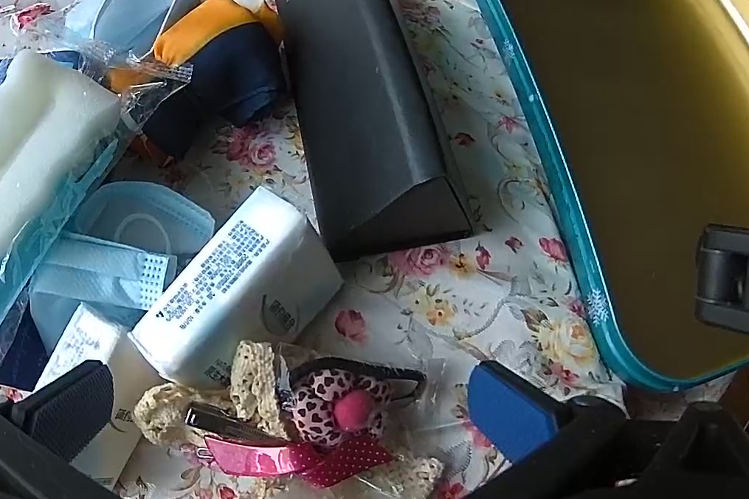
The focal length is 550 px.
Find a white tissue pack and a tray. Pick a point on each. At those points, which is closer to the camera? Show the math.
White tissue pack: at (266, 274), depth ≈ 17.9 cm
Tray: at (672, 108), depth ≈ 24.6 cm
Comparison: 17.9 < 24.6
Closer: white tissue pack
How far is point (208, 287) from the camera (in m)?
0.178
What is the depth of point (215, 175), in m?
0.252
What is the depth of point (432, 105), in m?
0.184
